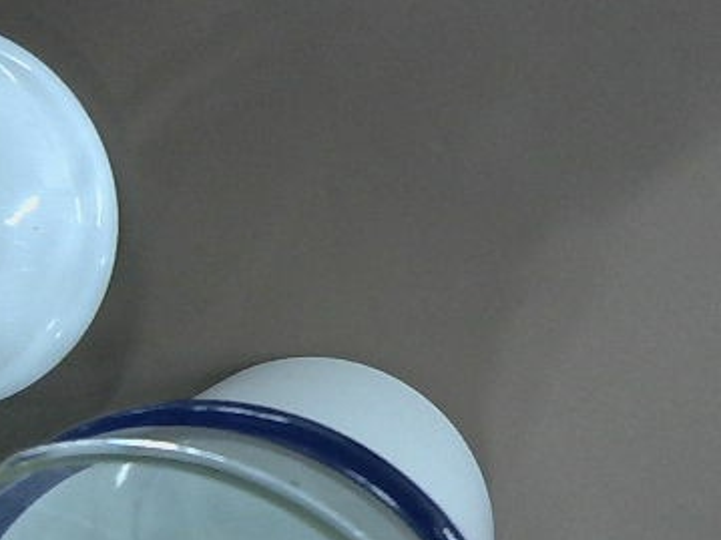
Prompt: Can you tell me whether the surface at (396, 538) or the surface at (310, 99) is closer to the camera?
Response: the surface at (396, 538)

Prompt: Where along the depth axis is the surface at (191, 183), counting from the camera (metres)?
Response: 0.263 m

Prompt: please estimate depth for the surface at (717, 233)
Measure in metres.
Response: 0.240 m

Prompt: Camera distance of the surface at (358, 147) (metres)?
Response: 0.254 m

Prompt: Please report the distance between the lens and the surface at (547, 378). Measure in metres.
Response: 0.250 m

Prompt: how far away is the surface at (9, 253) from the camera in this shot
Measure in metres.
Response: 0.249 m

